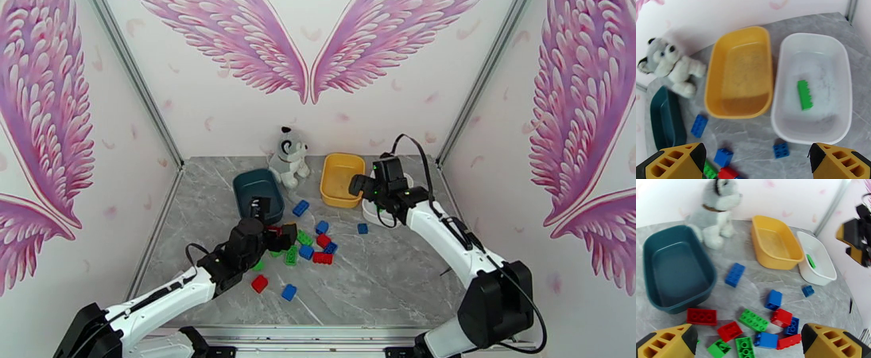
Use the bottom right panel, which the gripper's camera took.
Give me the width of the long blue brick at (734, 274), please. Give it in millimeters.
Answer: about 35 mm
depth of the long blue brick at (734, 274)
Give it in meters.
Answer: about 0.318 m
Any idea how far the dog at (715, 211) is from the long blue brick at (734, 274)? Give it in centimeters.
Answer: about 18.0 cm
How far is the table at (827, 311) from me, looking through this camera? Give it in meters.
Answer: about 0.352 m
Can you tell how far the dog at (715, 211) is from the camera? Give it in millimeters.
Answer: about 299 mm
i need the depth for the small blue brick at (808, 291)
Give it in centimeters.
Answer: about 35.8 cm
